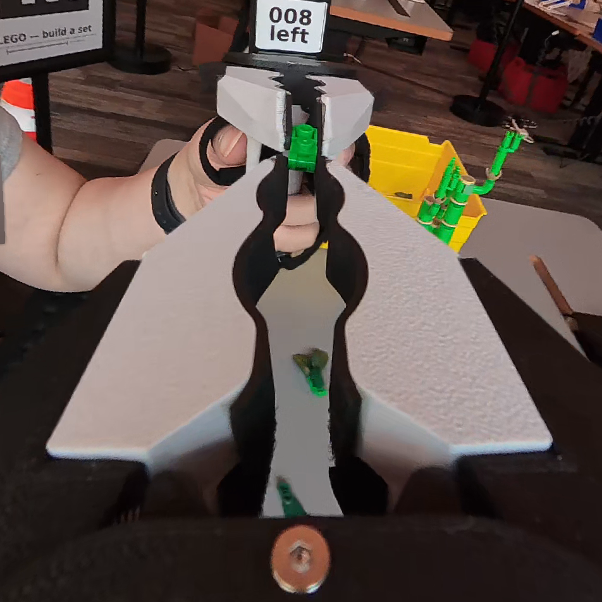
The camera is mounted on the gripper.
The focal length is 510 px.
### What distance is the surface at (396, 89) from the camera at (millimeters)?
3485

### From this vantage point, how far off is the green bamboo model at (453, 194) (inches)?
18.8

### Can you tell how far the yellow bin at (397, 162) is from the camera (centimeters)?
77.4

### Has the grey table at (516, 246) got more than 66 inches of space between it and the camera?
No

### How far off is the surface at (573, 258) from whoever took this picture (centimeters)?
77.3

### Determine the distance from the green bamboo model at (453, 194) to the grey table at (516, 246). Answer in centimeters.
33.6

